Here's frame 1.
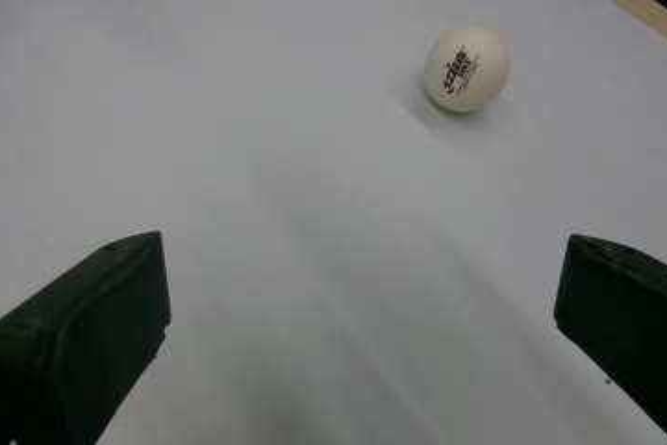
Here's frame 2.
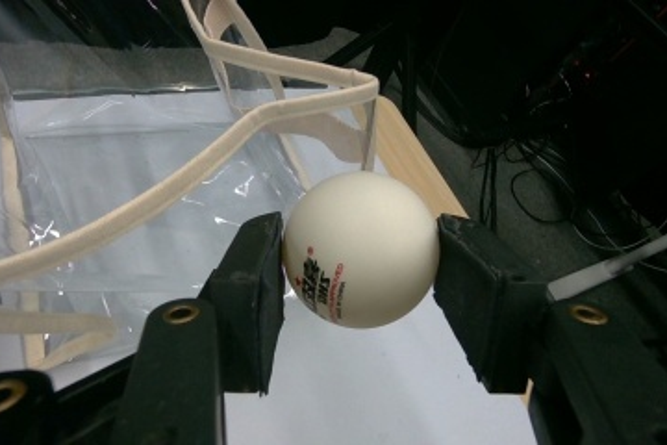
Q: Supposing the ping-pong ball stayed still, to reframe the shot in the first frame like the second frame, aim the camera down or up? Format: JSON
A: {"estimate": "up"}
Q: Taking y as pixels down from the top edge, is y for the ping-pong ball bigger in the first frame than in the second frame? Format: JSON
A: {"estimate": "no"}
